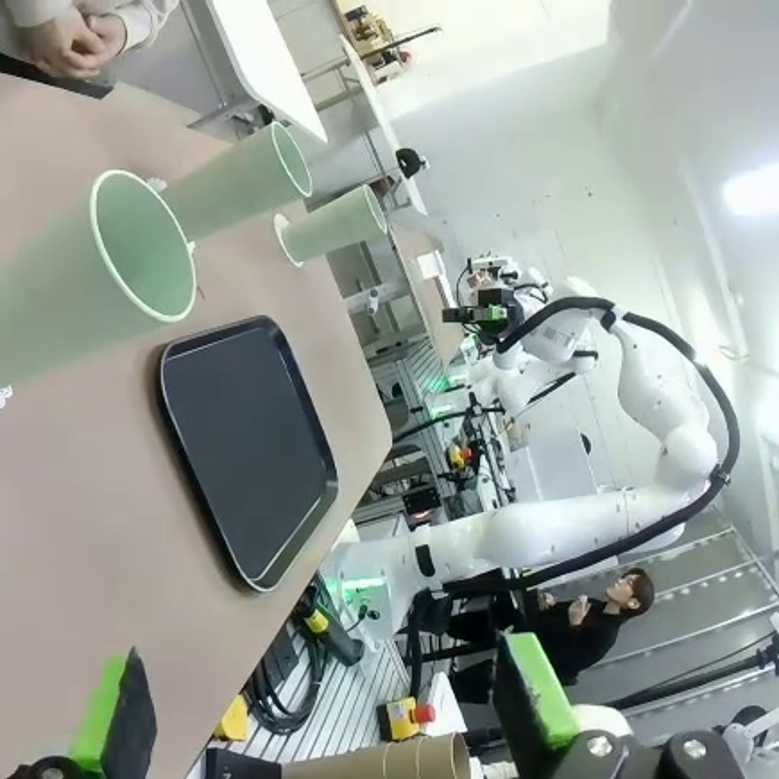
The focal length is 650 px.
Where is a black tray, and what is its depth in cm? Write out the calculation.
Location: (248, 434)
Endpoints: (207, 333), (295, 553)
Size in the image = √((295 − 207)² + (553 − 333)²) = 237 px
True size ≈ 25.9 cm
Depth = focal length × true size / size in the image = 650 × 25.9 / 237 = 71.0 cm
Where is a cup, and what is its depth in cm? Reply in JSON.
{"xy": [104, 276], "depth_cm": 28.5}
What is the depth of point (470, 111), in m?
4.021
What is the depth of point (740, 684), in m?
2.995
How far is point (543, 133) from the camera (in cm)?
467.6
